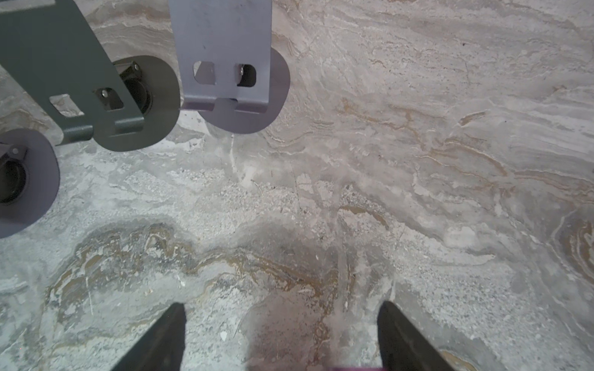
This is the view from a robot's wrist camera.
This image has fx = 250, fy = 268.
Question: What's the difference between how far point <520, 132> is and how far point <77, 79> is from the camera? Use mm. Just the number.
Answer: 74

